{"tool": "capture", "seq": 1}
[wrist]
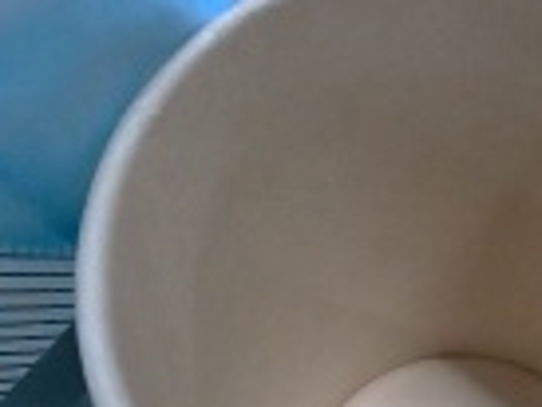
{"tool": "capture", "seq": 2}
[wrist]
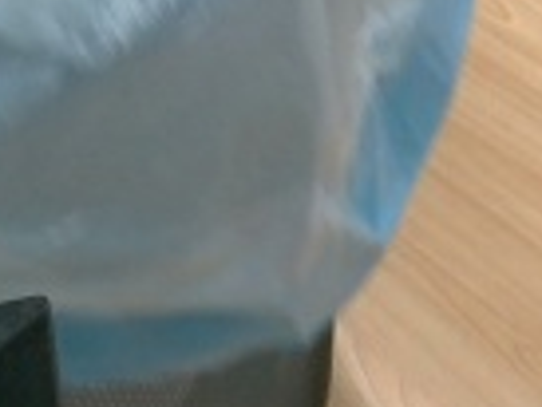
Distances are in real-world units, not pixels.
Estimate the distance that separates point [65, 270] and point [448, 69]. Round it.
Roughly 10 cm.
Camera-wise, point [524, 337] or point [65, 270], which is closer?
Point [65, 270].
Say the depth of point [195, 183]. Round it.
Roughly 13 cm.
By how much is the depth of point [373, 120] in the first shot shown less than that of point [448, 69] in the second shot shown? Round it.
8 cm.
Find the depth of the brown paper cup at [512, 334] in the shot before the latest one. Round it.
Roughly 16 cm.
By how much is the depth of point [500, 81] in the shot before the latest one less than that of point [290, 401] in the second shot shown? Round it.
22 cm.
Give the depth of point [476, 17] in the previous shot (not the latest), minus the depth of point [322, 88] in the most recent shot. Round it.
-4 cm.
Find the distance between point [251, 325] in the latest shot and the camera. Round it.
Roughly 16 cm.
